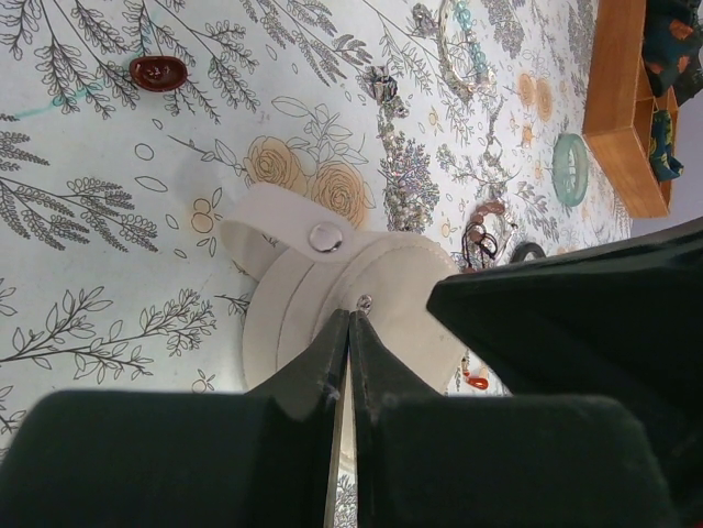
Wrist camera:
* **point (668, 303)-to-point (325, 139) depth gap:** 12 cm.
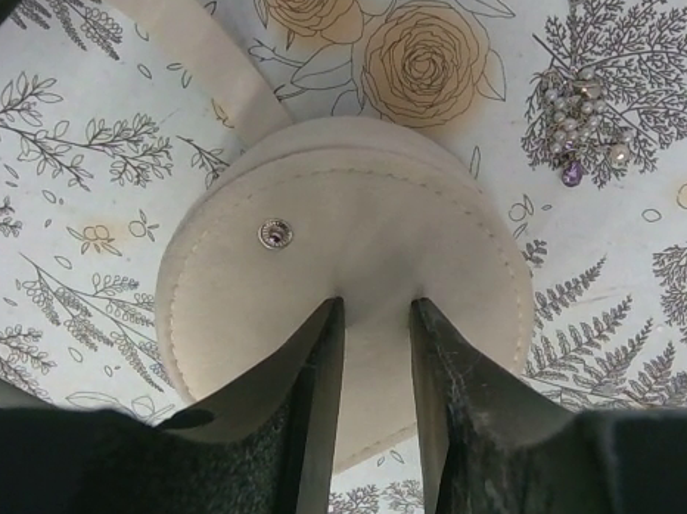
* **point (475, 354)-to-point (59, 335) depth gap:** 12 cm.
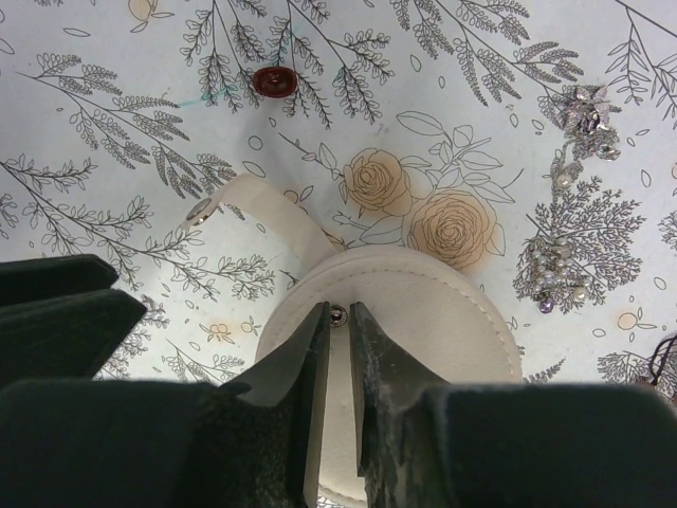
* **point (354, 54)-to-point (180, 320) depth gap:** 4 cm.
